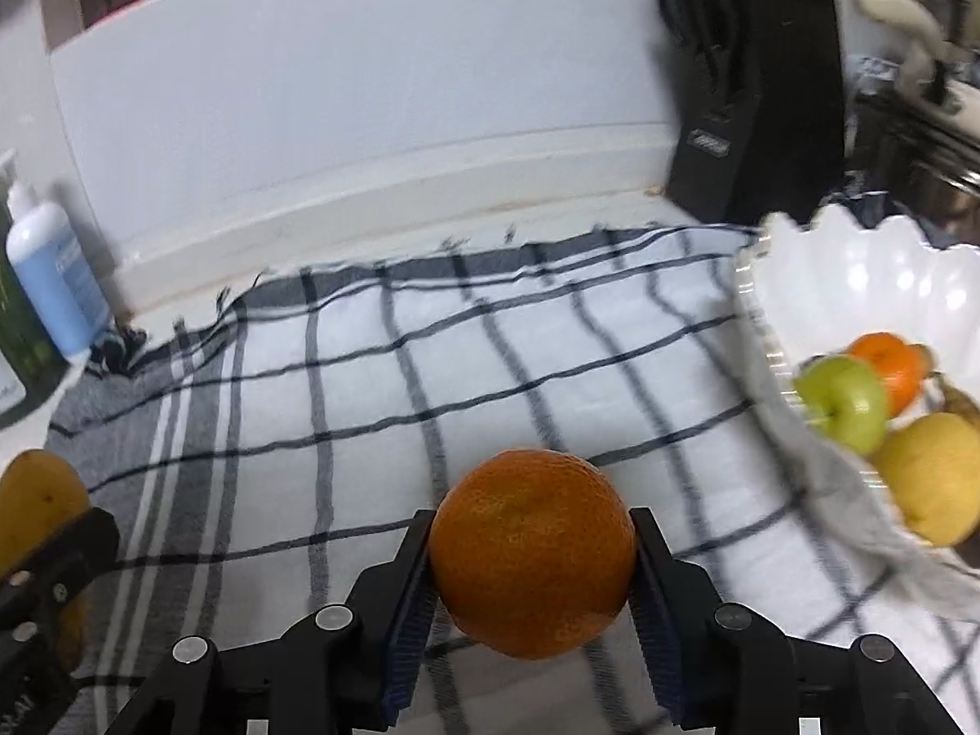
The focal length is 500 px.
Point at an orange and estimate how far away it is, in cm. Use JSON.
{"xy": [530, 544], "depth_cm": 9.2}
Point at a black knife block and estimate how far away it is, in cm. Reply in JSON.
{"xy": [757, 149], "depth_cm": 32.1}
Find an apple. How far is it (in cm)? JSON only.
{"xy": [843, 393], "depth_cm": 17.6}
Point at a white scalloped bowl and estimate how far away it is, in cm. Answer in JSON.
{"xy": [820, 286], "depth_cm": 26.7}
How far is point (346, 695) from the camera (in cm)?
6.0
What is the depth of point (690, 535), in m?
0.19
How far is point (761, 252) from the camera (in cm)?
23.9
